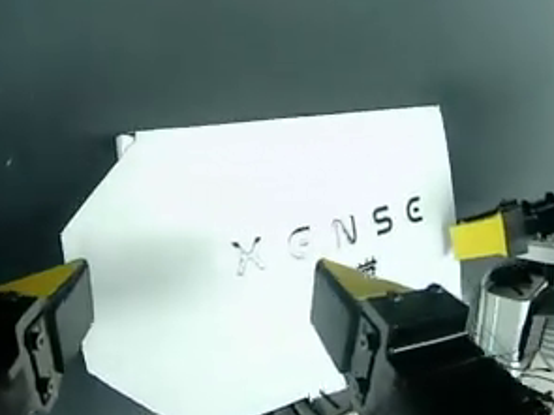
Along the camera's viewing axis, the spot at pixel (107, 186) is 0.158 meters out.
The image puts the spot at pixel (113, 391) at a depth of 0.208 meters.
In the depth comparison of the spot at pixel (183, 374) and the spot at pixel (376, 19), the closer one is the spot at pixel (183, 374).
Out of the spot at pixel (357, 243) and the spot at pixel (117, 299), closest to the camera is the spot at pixel (117, 299).
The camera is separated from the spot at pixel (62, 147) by 0.179 meters.
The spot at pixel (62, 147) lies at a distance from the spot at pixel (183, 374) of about 0.131 meters.
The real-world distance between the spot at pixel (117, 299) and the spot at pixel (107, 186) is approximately 0.051 meters.
